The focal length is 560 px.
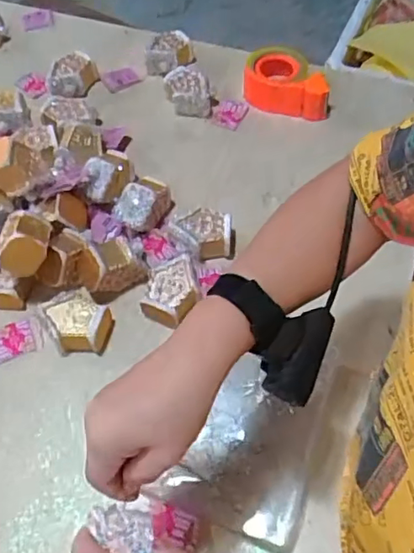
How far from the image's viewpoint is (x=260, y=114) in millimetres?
889

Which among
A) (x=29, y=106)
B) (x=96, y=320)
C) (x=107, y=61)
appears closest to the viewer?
(x=96, y=320)

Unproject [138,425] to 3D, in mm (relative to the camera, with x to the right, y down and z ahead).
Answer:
(-45, 97, 383)

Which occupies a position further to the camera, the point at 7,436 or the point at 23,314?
the point at 23,314

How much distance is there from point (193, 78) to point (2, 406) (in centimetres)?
55.4

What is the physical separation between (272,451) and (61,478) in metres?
0.230

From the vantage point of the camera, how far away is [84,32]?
0.985 metres

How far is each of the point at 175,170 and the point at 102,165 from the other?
115mm

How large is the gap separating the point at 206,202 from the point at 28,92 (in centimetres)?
38.0

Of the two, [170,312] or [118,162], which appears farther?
[118,162]

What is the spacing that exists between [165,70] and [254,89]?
159 millimetres

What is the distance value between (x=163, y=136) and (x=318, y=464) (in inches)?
20.66

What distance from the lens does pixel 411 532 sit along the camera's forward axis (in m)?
0.341

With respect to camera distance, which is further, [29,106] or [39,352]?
[29,106]

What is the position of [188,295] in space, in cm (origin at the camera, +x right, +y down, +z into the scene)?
(-2.1, 2.1, 68.3)

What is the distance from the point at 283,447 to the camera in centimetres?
64.4

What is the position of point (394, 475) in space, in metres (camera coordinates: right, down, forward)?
(0.118, 0.124, 0.363)

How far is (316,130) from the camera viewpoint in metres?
0.868

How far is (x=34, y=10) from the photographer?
1045mm

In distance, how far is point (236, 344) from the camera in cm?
40.2

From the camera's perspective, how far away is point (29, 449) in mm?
652

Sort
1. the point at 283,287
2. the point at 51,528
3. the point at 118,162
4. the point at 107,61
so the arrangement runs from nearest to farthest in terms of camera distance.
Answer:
1. the point at 283,287
2. the point at 51,528
3. the point at 118,162
4. the point at 107,61

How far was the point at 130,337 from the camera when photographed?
713 millimetres
